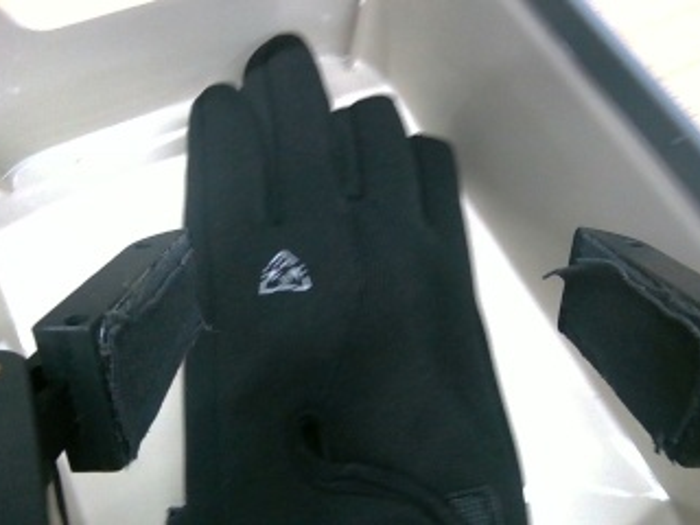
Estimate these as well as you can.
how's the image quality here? Slightly blurry, with overexposed bright areas
Could you work out the distance between the surface at (685, 60) and the black glove at (322, 318) (centimetres)? Reply in plain English. From the surface at (685, 60) to the black glove at (322, 318) it is 24.8 cm.
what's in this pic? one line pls A black glove lying in a pale bin, seen between the open jaws of a gripper.
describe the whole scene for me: A black glove with a small pale triangular logo lies in a light-colored bin, its fingers pointing toward the top of the image. Two dark, padded gripper jaws are open on either side of the view. A strip of the bin's dark rim shows at the upper right.
What's the distance to the surface at (202, 414) from the camera position (centimetres)? Reply in plain English. The camera is separated from the surface at (202, 414) by 15.0 cm.
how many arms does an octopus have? Eight
